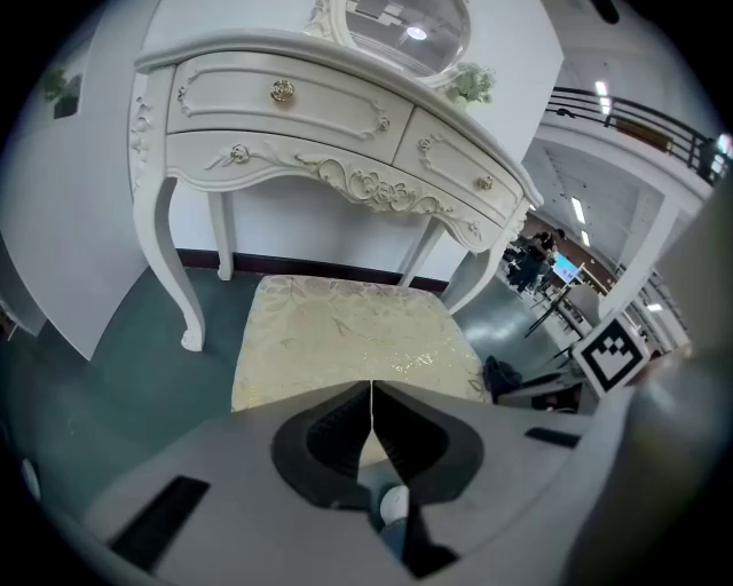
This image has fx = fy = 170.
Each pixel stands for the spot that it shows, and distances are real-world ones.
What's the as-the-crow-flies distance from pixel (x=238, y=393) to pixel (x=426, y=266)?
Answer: Approx. 1088 mm
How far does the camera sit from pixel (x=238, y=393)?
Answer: Approx. 114 mm
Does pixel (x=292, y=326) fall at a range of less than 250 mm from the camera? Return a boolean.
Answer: True
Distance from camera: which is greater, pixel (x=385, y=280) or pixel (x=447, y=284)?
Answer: Pixel (x=447, y=284)
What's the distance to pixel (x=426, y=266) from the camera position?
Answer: Approx. 1056 mm
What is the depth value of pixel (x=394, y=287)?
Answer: Approx. 309 mm
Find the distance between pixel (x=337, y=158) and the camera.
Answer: Approx. 237 mm
